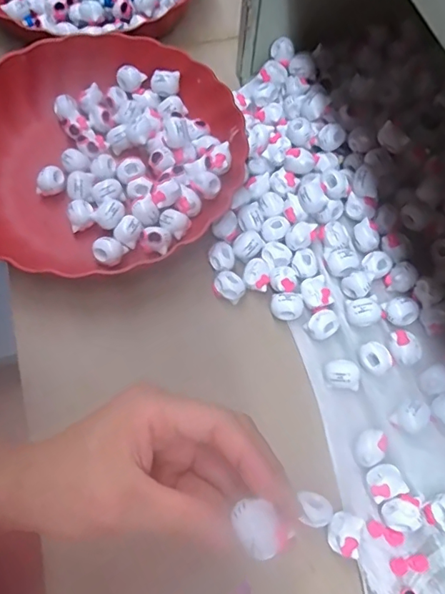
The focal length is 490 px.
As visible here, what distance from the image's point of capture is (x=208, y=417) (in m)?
0.217

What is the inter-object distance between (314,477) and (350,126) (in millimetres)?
287

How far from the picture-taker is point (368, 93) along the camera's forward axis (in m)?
0.430

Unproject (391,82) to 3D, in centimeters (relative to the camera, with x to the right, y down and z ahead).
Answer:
(15.2, -19.3, 43.1)

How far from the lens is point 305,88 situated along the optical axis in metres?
0.441

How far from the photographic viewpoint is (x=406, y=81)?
0.434 metres

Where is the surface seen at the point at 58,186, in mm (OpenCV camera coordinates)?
(-141, -95, 418)

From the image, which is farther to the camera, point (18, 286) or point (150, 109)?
point (150, 109)

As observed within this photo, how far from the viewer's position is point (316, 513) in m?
0.322

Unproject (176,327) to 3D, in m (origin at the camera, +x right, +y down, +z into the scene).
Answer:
(-0.038, 0.025, 0.396)

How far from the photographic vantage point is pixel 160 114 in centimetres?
45.3

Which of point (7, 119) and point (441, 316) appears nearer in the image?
point (441, 316)

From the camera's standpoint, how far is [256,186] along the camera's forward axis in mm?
420

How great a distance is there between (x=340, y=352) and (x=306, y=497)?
0.111 metres

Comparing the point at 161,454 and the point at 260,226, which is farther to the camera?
the point at 260,226

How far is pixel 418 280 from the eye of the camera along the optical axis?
372mm

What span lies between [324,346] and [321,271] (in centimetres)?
6.2

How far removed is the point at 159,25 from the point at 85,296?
28.3cm

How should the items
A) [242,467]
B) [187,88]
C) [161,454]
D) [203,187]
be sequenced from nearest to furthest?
1. [242,467]
2. [161,454]
3. [203,187]
4. [187,88]

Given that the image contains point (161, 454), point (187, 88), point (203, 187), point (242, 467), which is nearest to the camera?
point (242, 467)

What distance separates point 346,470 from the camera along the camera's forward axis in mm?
348

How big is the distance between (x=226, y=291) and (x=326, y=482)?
0.519 feet

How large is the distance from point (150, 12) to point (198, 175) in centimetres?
20.9
